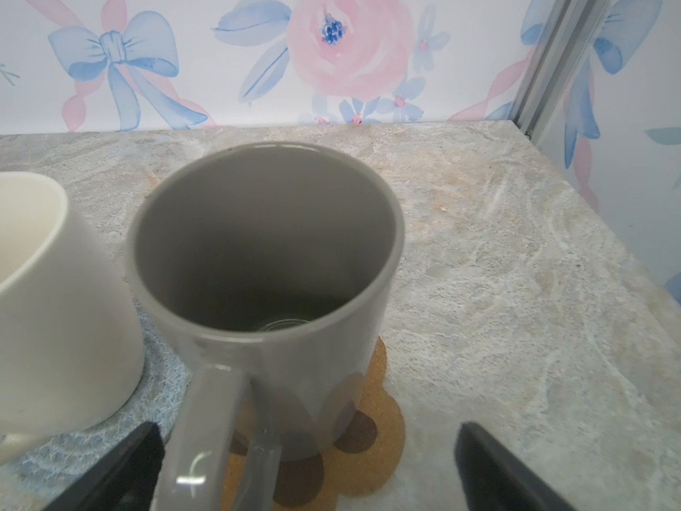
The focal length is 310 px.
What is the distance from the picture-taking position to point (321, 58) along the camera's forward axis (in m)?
0.378

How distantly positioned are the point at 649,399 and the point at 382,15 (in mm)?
385

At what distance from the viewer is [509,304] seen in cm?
22.7

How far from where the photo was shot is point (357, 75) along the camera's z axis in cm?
39.5

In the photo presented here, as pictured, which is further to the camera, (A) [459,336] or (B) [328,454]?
(A) [459,336]

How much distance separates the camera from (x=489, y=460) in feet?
0.265

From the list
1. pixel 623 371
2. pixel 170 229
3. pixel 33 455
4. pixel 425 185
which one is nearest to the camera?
pixel 170 229

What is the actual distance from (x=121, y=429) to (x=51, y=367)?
68mm

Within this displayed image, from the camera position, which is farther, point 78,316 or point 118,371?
point 118,371

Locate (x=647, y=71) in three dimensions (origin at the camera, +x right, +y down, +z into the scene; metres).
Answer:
(0.272, -0.154, 0.316)

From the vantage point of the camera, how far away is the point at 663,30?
0.993 ft

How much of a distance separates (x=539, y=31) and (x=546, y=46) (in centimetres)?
2.0

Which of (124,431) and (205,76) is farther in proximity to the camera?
(205,76)

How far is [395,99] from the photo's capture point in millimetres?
422

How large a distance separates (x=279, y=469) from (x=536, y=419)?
0.452ft

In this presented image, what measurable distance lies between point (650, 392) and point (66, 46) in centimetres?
58.7

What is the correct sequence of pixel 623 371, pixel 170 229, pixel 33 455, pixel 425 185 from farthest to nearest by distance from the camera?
1. pixel 425 185
2. pixel 623 371
3. pixel 33 455
4. pixel 170 229

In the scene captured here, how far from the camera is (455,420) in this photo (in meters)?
0.174

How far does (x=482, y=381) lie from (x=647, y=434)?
0.259 feet

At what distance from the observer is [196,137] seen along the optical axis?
0.357 meters

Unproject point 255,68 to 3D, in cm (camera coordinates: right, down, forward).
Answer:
(-10.5, -21.2, 37.5)

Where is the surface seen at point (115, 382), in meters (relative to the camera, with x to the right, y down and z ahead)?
(-0.111, 0.059, 0.142)

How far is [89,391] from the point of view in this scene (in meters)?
0.127
